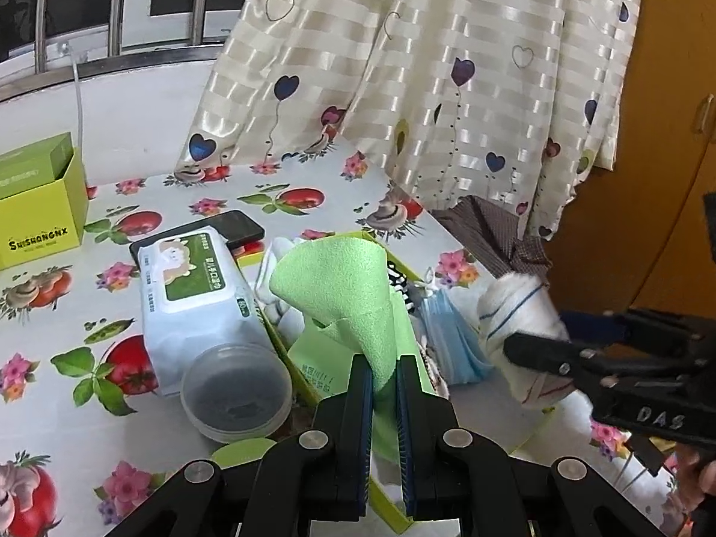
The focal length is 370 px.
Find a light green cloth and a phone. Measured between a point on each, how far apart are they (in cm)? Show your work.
Light green cloth: at (336, 279), depth ≈ 12.9 cm
Phone: at (232, 225), depth ≈ 43.7 cm
Offset in the image plane ≈ 18.0 cm
Depth offset = 43.7 − 12.9 = 30.8 cm
Total distance = √(offset in the image plane² + depth offset²) = √(18.0² + 30.8²) = 35.7 cm
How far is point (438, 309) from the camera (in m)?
0.31
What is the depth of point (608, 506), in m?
0.05
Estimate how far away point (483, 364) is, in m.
0.30
